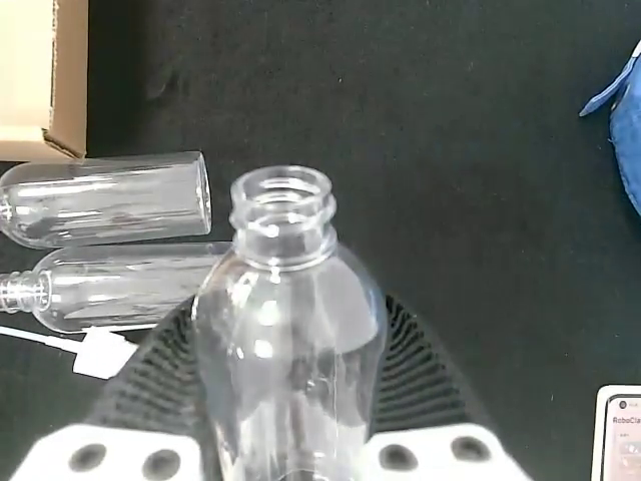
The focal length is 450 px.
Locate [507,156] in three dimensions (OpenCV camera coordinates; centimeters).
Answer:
(11.8, -4.9, 27.7)

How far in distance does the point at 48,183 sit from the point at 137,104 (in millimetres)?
65

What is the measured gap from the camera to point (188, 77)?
9.77 inches

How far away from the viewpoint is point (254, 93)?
25.3 centimetres

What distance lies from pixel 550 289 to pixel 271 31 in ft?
0.741

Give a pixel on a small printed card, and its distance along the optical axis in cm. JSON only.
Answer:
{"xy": [620, 432], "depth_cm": 28.9}

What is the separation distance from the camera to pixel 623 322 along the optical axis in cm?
29.0

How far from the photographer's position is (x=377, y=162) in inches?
10.38

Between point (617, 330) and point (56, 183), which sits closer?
point (56, 183)

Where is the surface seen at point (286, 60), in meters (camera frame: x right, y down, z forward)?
(-0.015, -0.099, 0.255)

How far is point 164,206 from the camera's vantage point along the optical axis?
0.720ft

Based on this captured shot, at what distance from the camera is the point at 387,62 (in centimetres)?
26.3

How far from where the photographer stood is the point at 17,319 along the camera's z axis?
0.235 meters

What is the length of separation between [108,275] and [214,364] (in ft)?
0.429

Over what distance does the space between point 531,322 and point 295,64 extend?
20.8 cm

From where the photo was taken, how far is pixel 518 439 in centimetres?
27.8
